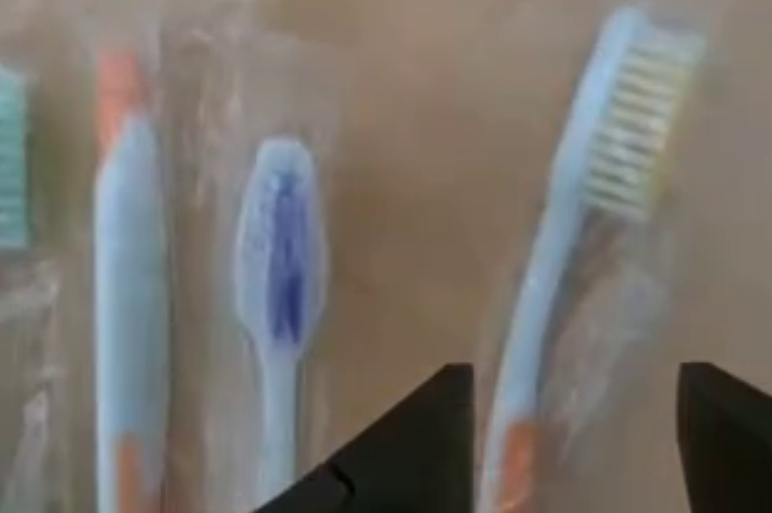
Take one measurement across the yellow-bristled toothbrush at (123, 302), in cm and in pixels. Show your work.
Real span ≈ 1.0 cm
Endpoints: (94, 302), (168, 302)
Span in pixels = 168 - 94 = 74 px
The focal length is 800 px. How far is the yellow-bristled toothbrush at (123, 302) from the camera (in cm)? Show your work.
Distance = focal length · real span / span in pixels = 800 · 1.0 / 74 = 10.8 cm
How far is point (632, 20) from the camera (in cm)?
11.7
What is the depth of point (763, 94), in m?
0.118
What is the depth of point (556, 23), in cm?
11.7
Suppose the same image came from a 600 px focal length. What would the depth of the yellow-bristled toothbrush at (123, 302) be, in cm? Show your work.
Distance = focal length · real span / span in pixels = 600 · 1.0 / 74 = 8.1 cm
